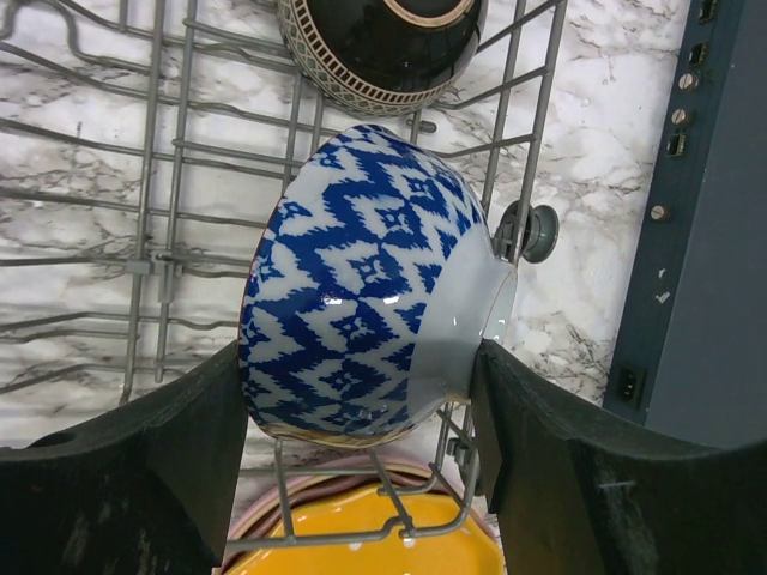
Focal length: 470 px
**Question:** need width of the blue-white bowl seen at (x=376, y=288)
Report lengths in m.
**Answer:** ~0.068 m

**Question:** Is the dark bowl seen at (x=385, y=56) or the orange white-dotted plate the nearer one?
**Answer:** the dark bowl

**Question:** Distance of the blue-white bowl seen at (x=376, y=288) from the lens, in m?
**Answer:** ~0.118 m

